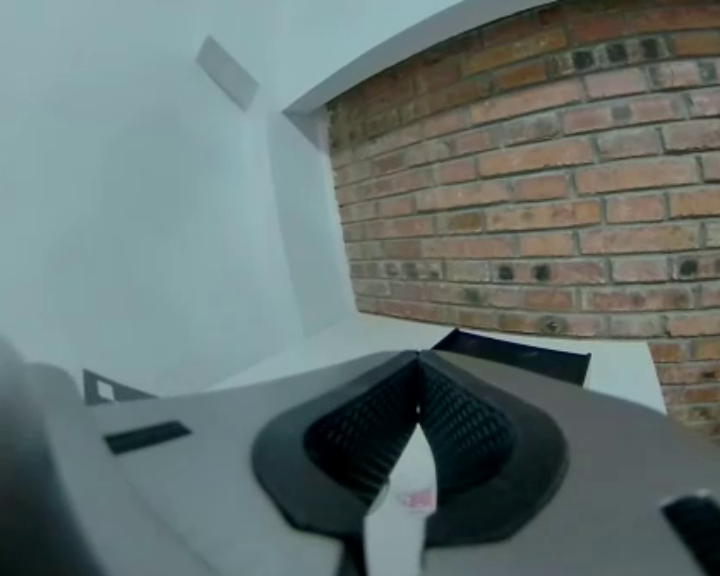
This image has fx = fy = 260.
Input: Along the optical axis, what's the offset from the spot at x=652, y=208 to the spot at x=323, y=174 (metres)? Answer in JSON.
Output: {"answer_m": 0.523}
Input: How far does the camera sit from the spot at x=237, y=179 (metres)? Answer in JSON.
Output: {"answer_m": 0.747}
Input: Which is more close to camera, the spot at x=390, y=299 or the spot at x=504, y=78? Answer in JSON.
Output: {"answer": "spot at x=504, y=78"}
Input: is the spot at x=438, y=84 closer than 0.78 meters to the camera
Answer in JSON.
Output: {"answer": true}
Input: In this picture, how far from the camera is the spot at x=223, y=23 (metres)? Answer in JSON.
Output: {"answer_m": 0.477}
